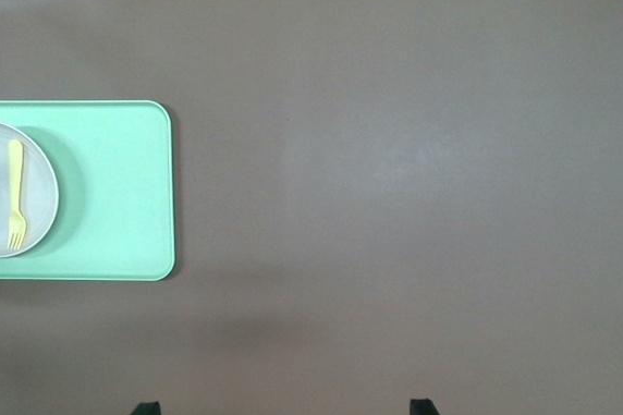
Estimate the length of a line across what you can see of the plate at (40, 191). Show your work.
Physical size ≈ 19.2 cm
Opposite edges: (10, 126), (10, 256)
Size in the image = 256 - 126 = 130 px
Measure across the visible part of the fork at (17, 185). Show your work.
Physical size ≈ 16.3 cm
Opposite edges: (17, 139), (17, 248)
Size in the image = 248 - 139 = 109 px
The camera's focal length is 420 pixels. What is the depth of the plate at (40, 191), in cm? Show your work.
Distance from the camera = focal length * physical size / size in the image = 420 * 19.2 / 130 = 62.0 cm
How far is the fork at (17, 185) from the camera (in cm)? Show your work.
Distance from the camera = focal length * physical size / size in the image = 420 * 16.3 / 109 = 62.8 cm
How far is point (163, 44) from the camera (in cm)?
60.7
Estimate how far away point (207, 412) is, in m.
0.67
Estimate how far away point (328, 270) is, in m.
0.64
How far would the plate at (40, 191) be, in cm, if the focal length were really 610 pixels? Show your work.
Distance from the camera = focal length * physical size / size in the image = 610 * 19.2 / 130 = 90.1 cm
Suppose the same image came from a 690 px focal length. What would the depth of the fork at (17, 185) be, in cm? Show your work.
Distance from the camera = focal length * physical size / size in the image = 690 * 16.3 / 109 = 103.2 cm
